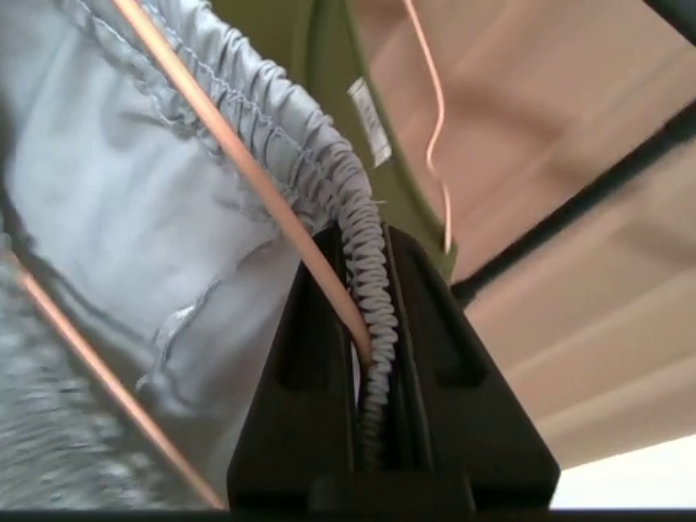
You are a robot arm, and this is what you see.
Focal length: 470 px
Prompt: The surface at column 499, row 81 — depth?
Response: I'd estimate 55.0 cm.

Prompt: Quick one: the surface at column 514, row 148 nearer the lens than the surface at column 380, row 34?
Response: no

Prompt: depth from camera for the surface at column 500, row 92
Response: Estimated at 56.0 cm.

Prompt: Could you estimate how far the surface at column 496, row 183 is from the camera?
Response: Roughly 67.9 cm.

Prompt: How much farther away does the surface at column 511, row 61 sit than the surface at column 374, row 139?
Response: It's 23.1 cm deeper.

